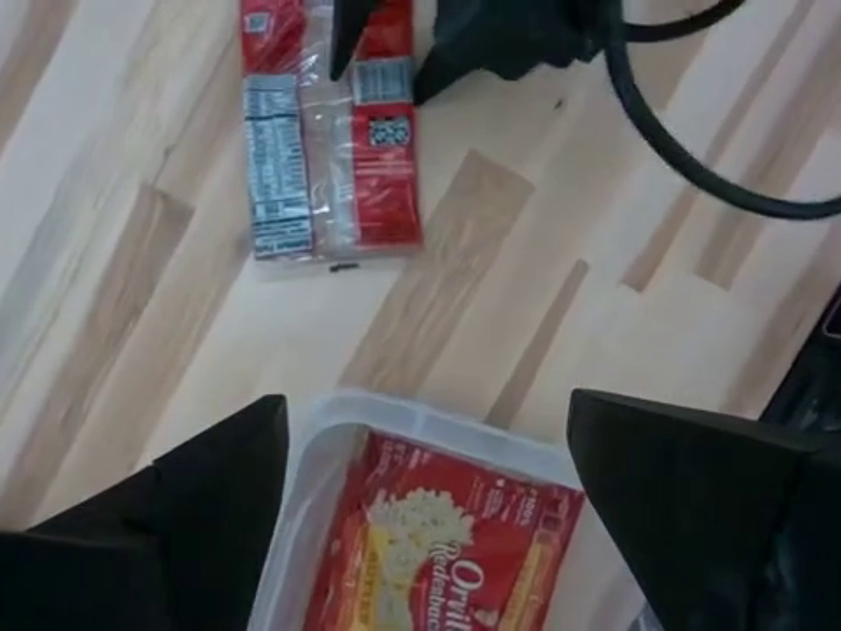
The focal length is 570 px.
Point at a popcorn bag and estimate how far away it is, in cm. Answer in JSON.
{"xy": [330, 128], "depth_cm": 35.5}
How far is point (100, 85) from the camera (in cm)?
37.7
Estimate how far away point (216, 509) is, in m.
0.075
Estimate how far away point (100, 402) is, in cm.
37.4
